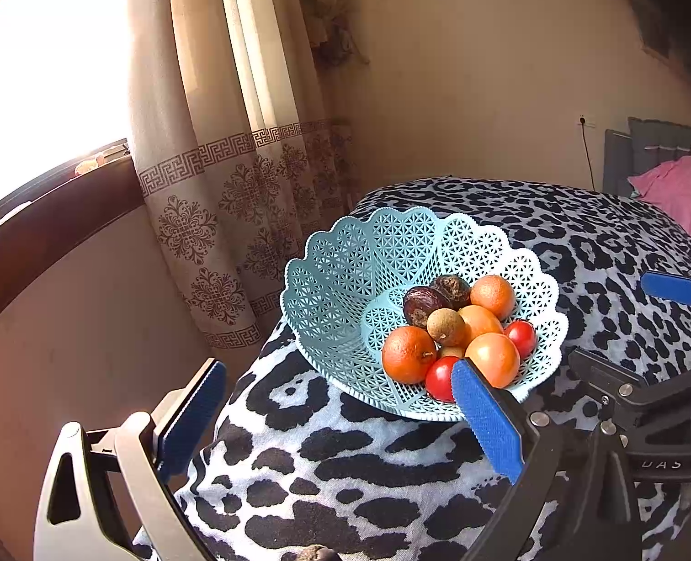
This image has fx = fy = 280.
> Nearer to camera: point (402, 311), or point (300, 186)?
Point (402, 311) is closer.
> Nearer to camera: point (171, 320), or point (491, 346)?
Point (491, 346) is closer.
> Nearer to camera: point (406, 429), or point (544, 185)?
Point (406, 429) is closer.
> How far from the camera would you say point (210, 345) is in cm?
64.4 cm, roughly.
